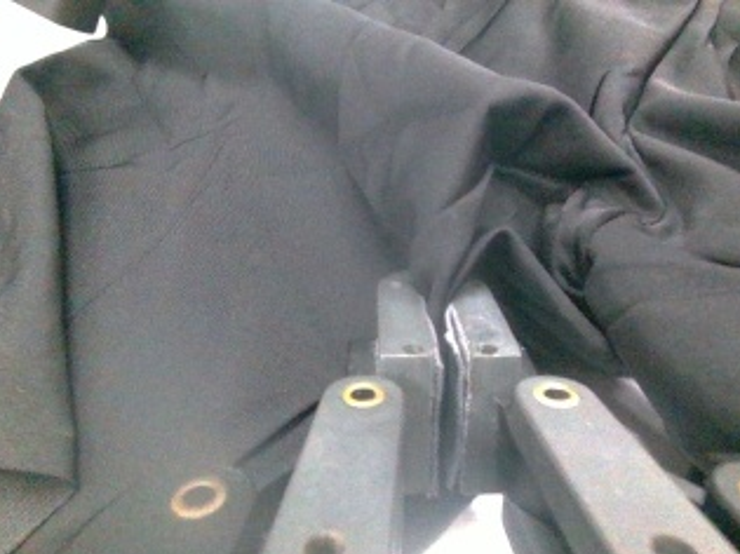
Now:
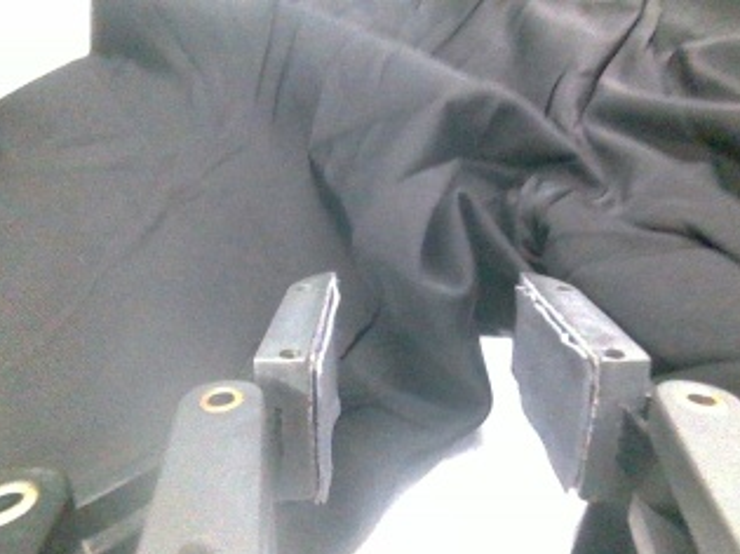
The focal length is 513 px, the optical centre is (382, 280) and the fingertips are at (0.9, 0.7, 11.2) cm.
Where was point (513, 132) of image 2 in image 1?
[561, 140]
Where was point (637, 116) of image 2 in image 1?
[697, 123]
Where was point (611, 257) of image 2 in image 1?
[674, 295]
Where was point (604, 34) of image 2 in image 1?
[656, 26]
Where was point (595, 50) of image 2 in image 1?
[646, 45]
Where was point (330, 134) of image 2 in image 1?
[357, 140]
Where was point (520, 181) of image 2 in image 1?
[562, 196]
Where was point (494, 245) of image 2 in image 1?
[527, 270]
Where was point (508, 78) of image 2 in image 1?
[547, 78]
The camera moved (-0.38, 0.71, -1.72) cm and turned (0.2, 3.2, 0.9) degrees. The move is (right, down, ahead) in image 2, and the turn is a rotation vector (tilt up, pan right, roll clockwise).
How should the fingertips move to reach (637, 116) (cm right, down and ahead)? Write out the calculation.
Same point in image 1: (697, 123)
Lens distortion: small
With the camera's turn undone = (697, 123) rotated by (-0.2, -3.2, -0.9) degrees = (656, 125)
Disparity in x = 656 - 637 = 19 px
Pixels from centre = 656 - 382 = 274 px
Depth = (focal length × move right - pixels from centre × move ahead) / disparity = (513 × (-0.38) - 274 × (-1.72)) / 19 = (-194.94 - (-471.28)) / 19 = 276.34 / 19 = 14.5 cm
Right of the camera = (x - centre x) × depth / focal length = (637 - 382) × 14.5 / 513 = 7.2 cm
Down from the camera = (y - centre y) × depth / focal length = (116 - 280) × 14.5 / 513 = -4.6 cm
Offset = (right, down, depth) - fingertips = (7.2, -4.6, 14.5) - (0.9, 0.7, 11.2) = (6.3, -5.3, 3.3) cm
Between the fingers? no
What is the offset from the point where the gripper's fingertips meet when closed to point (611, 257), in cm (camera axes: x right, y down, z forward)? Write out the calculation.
Same point in image 1: (674, 295)
Lens distortion: small
With the camera's turn undone = (674, 295) rotated by (-0.2, -3.2, -0.9) degrees = (637, 292)
Disparity in y = 292 - 257 = 35 px
Pixels from centre = 292 - 280 = 12 px
Depth = (focal length × move down - pixels from centre × move ahead) / disparity = (513 × 0.71 - 12 × (-1.72)) / 35 = (364.23 - (-20.64)) / 35 = 384.87 / 35 = 11.0 cm
Right of the camera = (x - centre x) × depth / focal length = (611 - 382) × 11.0 / 513 = 4.9 cm
Down from the camera = (y - centre y) × depth / focal length = (257 - 280) × 11.0 / 513 = -0.5 cm
Offset = (right, down, depth) - fingertips = (4.9, -0.5, 11.0) - (0.9, 0.7, 11.2) = (4.0, -1.2, -0.2) cm
Between the fingers? maybe
